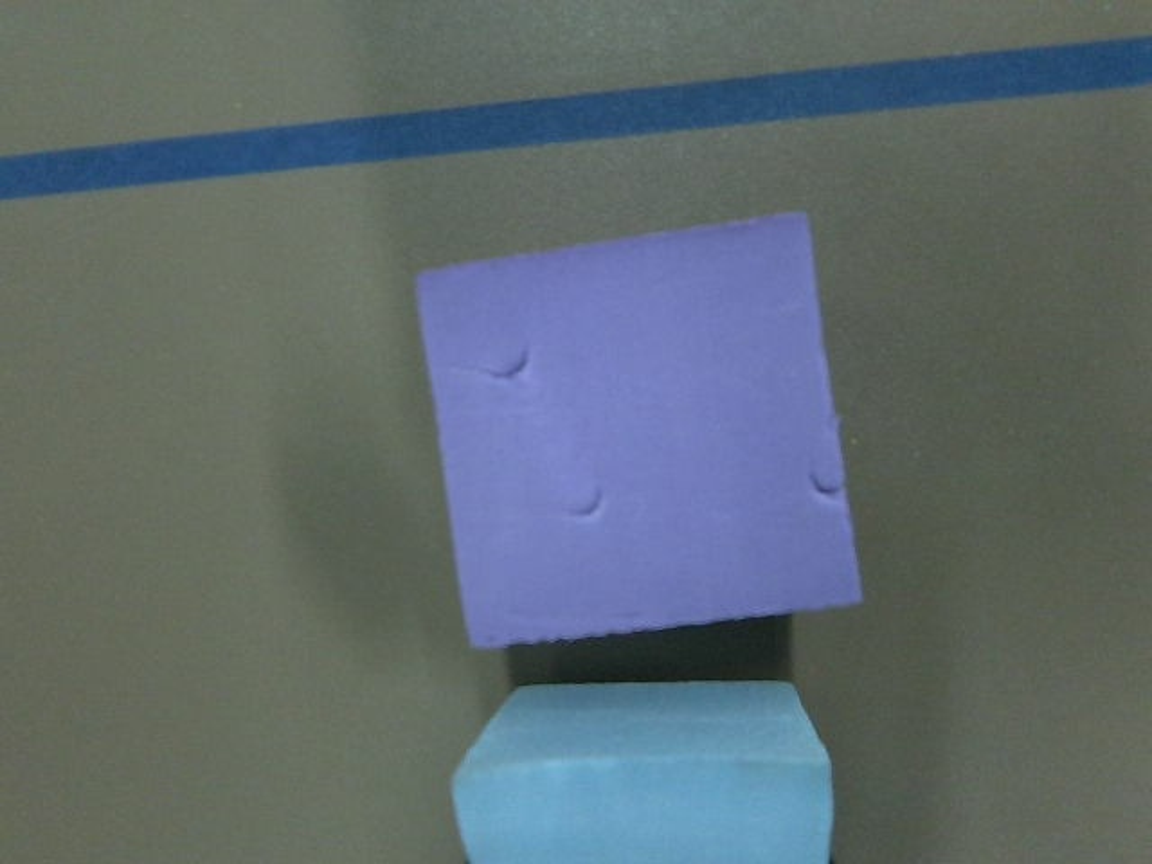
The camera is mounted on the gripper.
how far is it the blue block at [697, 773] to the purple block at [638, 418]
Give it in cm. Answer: 5.8 cm.
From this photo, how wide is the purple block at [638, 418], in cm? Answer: 6.0 cm.
